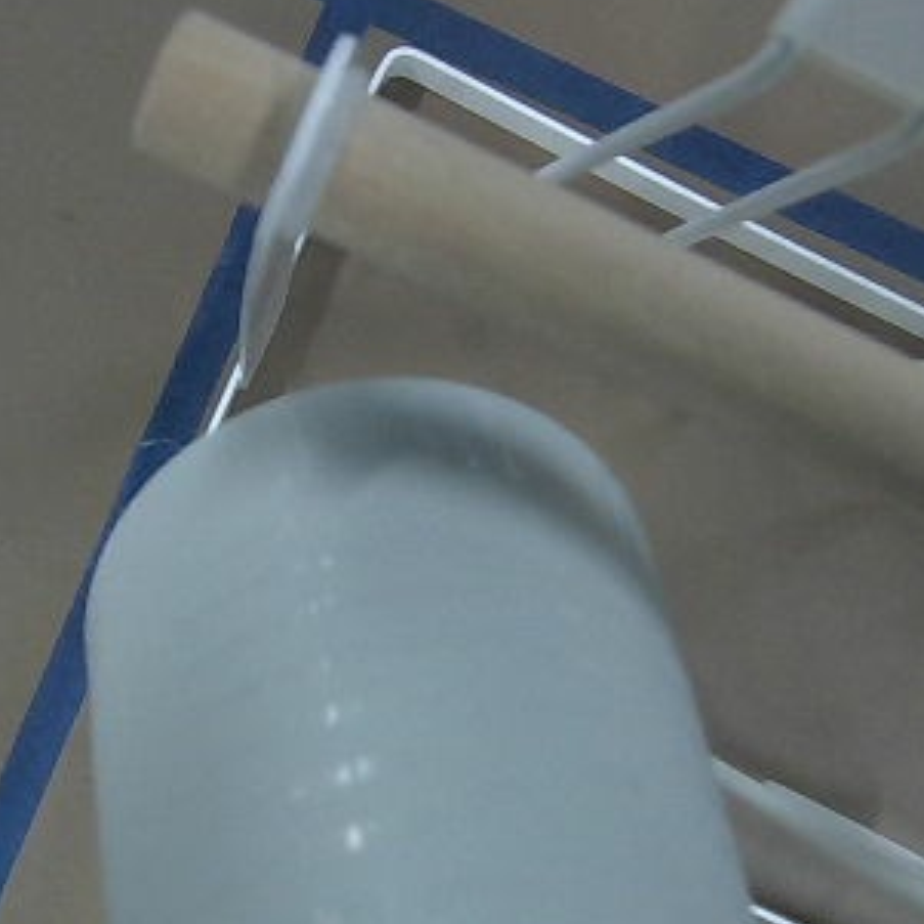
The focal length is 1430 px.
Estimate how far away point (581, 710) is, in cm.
13.3
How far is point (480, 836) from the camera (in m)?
0.121
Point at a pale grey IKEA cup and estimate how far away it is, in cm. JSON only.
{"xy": [428, 870], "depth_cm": 11.9}
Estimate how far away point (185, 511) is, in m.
0.151
